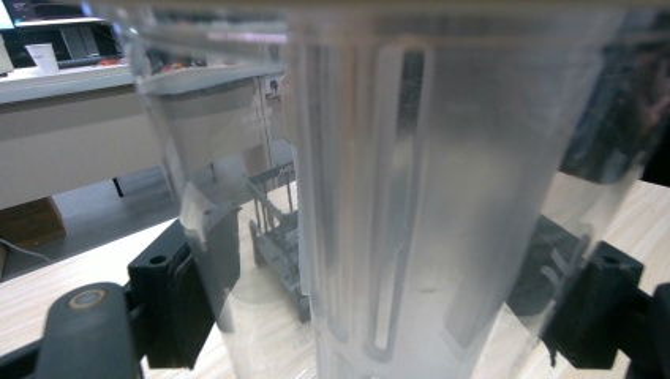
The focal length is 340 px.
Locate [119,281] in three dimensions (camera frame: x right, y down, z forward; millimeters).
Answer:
(-235, 100, 371)

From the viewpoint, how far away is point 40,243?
5.087 ft

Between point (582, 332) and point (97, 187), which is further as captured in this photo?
point (97, 187)

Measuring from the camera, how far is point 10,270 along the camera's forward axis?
1369mm

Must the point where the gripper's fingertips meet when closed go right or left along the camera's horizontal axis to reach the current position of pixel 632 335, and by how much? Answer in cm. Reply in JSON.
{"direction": "right", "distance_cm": 4.8}

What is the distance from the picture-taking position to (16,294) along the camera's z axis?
1.208ft

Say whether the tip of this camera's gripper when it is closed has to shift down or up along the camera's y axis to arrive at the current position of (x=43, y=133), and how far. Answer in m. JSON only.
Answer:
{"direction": "up", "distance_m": 0.213}

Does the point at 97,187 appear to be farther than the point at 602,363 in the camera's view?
Yes

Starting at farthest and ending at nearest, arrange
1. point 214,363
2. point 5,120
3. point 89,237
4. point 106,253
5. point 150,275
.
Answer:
1. point 89,237
2. point 5,120
3. point 106,253
4. point 214,363
5. point 150,275

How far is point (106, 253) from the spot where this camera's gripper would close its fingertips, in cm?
42.2

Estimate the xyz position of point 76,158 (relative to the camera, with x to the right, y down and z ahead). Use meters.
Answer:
(-0.997, -0.120, 1.311)

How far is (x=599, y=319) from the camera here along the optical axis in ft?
0.23

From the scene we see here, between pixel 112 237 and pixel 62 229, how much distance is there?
0.30m

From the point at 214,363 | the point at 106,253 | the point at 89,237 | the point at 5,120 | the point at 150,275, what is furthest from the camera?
the point at 89,237

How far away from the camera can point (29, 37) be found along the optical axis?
150.1 cm

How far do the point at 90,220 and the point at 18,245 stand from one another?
284 mm

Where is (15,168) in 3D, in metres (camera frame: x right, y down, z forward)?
(-1.185, -0.080, 1.260)

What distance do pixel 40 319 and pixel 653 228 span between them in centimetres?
67.8

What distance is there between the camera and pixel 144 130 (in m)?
1.38

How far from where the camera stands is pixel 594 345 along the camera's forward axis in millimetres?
71

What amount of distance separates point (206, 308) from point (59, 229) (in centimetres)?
200.9

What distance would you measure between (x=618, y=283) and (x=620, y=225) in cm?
45.6

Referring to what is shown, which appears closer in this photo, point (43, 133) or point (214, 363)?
point (214, 363)

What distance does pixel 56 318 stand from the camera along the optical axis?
57 millimetres

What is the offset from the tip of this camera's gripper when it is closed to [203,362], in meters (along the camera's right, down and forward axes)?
(-0.121, 0.139, 0.175)

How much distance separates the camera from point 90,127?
4.226 feet

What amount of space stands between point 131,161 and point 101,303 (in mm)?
1566
